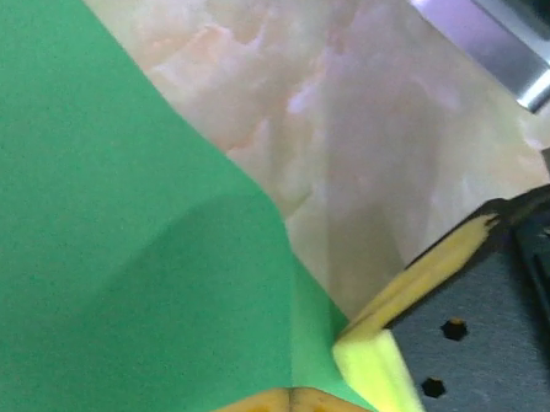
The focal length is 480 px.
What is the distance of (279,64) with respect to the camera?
16.8 centimetres

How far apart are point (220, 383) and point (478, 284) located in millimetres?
75

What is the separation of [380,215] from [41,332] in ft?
0.384

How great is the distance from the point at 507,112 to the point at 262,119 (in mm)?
137

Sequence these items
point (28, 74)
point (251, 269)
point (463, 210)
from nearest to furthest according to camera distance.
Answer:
point (28, 74), point (251, 269), point (463, 210)

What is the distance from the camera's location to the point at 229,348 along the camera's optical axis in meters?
0.138

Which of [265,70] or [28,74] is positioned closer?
[28,74]

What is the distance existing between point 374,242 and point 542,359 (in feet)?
0.249

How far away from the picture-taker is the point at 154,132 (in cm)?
14.0

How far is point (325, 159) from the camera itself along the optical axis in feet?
0.557

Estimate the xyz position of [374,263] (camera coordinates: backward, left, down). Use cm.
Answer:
(-17.2, -3.6, 2.1)

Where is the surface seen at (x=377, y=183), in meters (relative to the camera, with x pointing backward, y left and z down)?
(-0.180, -0.038, -0.008)

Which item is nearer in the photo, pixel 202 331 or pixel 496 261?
pixel 496 261

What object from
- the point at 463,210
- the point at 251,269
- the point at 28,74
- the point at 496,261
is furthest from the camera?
the point at 463,210

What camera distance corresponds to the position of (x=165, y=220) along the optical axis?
0.137 m

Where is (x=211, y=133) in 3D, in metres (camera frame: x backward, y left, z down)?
(-0.149, 0.019, -0.022)

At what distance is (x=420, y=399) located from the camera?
121 millimetres

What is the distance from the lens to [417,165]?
0.633ft

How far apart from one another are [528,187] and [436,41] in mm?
83

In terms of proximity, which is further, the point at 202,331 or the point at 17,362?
the point at 202,331

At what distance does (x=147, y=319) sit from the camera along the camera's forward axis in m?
0.129

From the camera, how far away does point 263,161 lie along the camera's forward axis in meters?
0.157

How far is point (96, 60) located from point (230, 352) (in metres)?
0.090
